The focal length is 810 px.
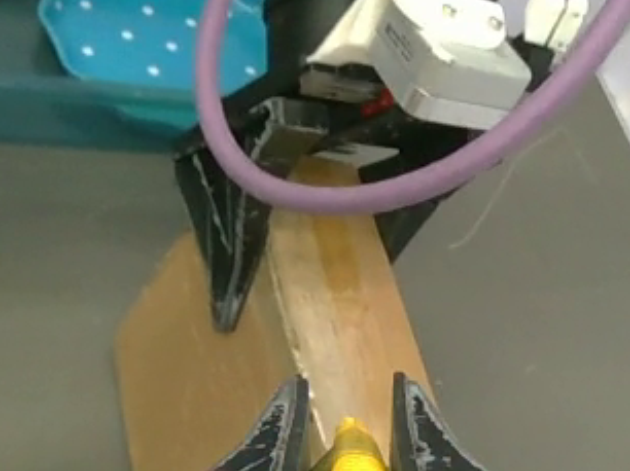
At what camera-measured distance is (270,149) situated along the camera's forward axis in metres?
0.296

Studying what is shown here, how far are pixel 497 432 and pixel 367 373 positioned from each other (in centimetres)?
28.4

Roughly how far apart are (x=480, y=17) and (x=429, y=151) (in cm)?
7.7

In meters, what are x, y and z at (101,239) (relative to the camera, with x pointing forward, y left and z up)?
(0.530, 0.136, -0.004)

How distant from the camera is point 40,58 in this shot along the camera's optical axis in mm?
596

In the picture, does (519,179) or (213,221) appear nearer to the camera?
(213,221)

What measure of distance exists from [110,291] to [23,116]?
0.398ft

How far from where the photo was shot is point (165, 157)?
1.929 feet

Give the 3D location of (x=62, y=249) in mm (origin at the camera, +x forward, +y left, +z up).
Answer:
(516, 156, -10)

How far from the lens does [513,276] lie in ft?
2.140

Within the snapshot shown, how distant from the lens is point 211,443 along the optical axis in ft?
1.161

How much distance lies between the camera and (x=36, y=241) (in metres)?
0.512

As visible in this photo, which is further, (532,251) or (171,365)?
(532,251)

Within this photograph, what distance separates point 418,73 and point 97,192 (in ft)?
1.132

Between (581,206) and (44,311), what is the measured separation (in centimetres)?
48.7

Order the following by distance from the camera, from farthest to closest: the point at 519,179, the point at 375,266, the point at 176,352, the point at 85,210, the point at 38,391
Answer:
the point at 519,179, the point at 85,210, the point at 38,391, the point at 176,352, the point at 375,266

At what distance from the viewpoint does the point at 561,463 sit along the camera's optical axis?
22.10 inches

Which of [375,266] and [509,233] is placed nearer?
[375,266]

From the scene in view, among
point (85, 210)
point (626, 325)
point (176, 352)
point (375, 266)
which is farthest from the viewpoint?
point (626, 325)

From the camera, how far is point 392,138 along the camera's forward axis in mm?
315

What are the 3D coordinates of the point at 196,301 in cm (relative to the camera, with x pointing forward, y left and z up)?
(36.9, 5.3, -3.0)

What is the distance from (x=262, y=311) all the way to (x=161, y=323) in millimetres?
106

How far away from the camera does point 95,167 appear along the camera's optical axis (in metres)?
0.560
